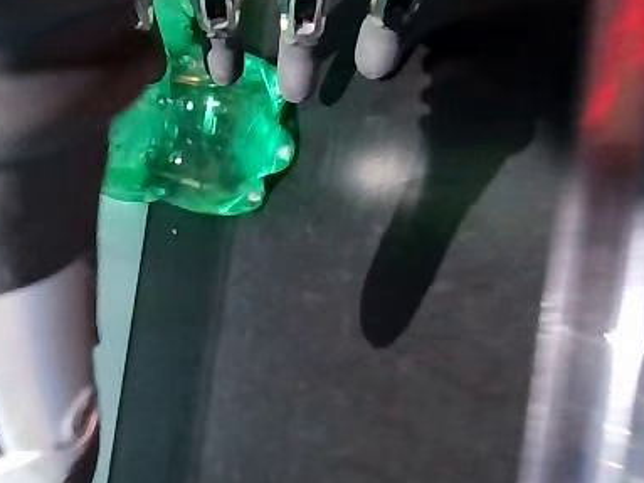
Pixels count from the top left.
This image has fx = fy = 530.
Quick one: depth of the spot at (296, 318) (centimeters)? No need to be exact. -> 22
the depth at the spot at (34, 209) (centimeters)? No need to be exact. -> 6
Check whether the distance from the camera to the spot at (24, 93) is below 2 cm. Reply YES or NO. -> NO
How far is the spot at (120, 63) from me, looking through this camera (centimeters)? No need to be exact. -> 6
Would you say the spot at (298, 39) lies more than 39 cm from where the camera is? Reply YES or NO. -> NO
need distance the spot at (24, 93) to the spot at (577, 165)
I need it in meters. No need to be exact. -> 0.13
